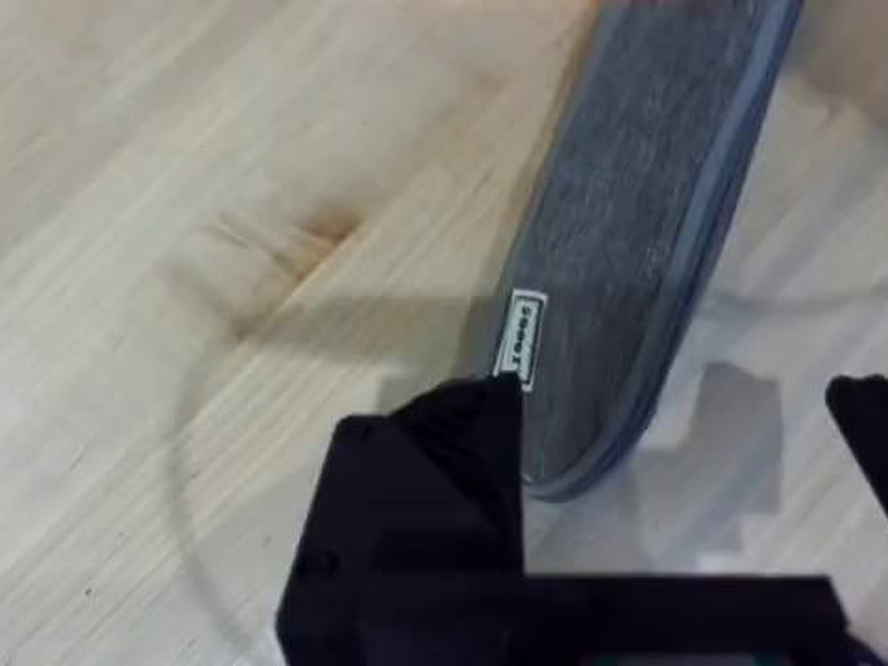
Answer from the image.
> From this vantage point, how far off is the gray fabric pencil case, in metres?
0.224 m
